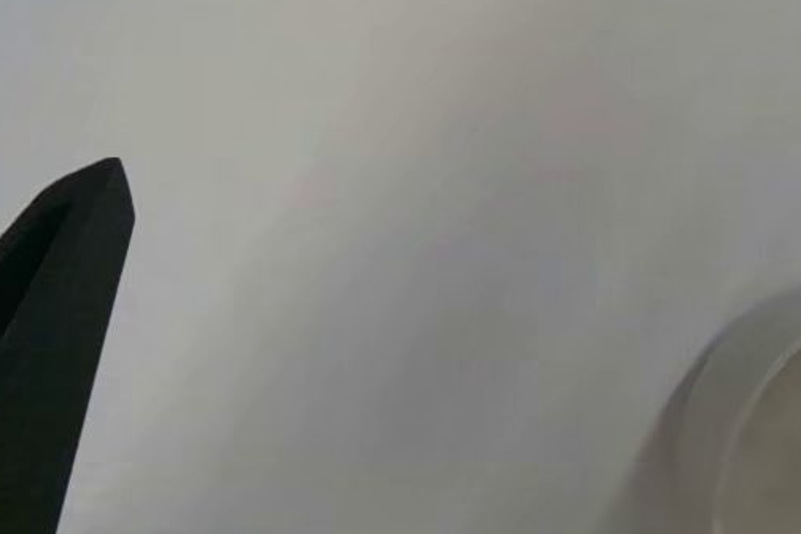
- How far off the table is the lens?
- about 28.2 cm
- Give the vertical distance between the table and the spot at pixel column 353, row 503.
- about 0.0 cm
